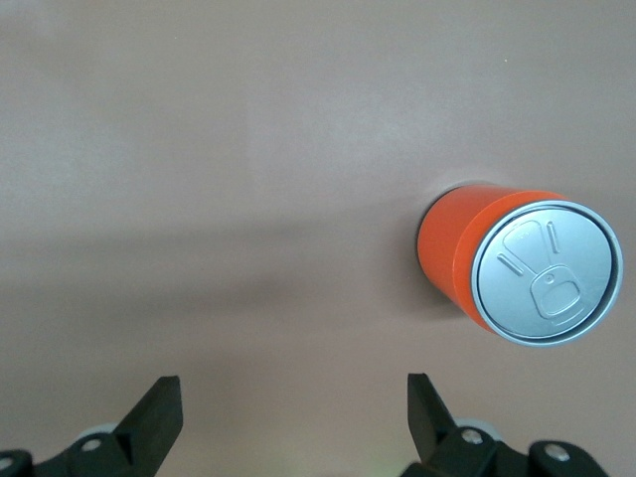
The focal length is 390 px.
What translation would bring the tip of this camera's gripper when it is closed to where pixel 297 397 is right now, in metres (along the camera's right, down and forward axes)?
(-0.028, 0.210, 0.495)

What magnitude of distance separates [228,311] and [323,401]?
227mm

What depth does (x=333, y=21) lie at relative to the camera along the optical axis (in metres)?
0.551

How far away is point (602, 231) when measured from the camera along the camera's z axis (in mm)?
408

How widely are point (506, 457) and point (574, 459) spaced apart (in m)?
0.018

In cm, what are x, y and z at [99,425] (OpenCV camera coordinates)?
(-38.7, 32.6, 66.8)

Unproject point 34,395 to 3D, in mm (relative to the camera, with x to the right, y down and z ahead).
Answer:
(-494, 268, 658)

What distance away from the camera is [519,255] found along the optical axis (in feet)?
1.340

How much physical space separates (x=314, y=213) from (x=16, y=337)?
0.543 meters

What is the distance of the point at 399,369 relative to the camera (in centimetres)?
65.0

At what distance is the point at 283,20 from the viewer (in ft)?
1.808

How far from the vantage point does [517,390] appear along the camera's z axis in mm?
657

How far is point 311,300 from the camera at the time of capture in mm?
628

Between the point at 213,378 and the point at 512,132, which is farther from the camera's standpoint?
the point at 213,378

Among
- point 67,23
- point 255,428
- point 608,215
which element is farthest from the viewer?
point 255,428

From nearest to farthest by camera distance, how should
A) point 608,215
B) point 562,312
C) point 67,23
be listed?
point 562,312
point 67,23
point 608,215

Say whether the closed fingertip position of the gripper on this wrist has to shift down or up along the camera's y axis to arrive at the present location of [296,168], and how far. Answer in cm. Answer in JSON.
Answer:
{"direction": "up", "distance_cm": 16.9}

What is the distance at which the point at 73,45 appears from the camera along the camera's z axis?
0.557m

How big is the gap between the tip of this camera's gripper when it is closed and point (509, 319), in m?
0.340

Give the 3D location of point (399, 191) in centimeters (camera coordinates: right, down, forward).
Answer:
(12.3, -7.5, 59.5)

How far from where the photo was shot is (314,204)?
59.9cm

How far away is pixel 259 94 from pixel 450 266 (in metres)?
0.366

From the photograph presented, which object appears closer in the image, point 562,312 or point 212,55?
point 562,312

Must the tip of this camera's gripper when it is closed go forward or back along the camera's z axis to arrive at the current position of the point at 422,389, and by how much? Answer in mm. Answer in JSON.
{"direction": "back", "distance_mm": 30}

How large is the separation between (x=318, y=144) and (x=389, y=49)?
17.1 centimetres

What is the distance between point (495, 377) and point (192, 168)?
0.607 m

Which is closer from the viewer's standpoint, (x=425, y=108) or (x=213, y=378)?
(x=425, y=108)
